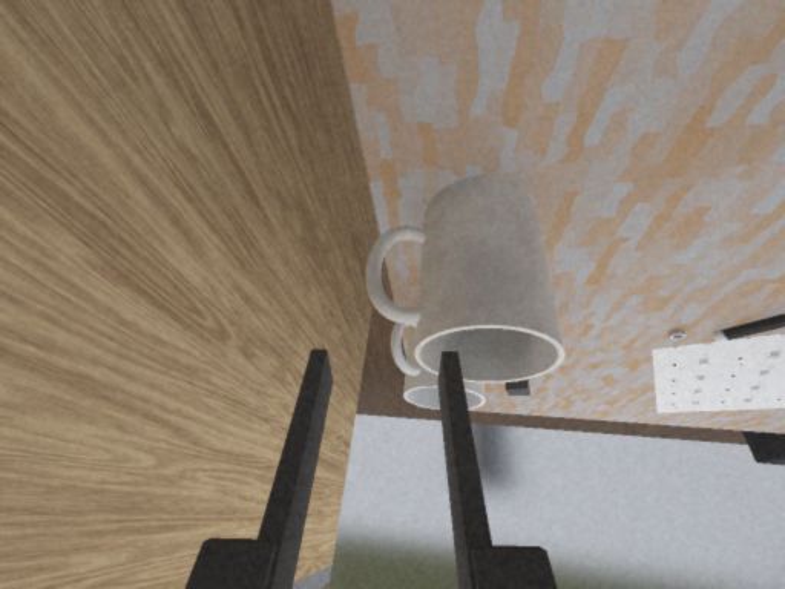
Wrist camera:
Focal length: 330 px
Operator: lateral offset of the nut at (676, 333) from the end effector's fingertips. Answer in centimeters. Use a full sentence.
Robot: Relative to the jaws, the side-to-side position of the nut at (676, 333) is 30.4 centimeters to the right.
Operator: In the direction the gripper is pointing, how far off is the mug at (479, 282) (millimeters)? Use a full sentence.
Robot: The axial distance from the jaws to the mug at (479, 282) is 59 millimeters.
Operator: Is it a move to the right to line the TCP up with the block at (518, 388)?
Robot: Yes.
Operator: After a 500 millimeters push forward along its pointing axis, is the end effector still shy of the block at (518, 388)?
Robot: No.
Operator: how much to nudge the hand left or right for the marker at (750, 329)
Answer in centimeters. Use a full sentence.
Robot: The off-center distance of the marker at (750, 329) from the gripper centerline is 35.5 centimeters to the right.
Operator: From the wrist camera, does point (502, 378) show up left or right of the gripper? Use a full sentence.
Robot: The side of the gripper that point (502, 378) is on is the right.
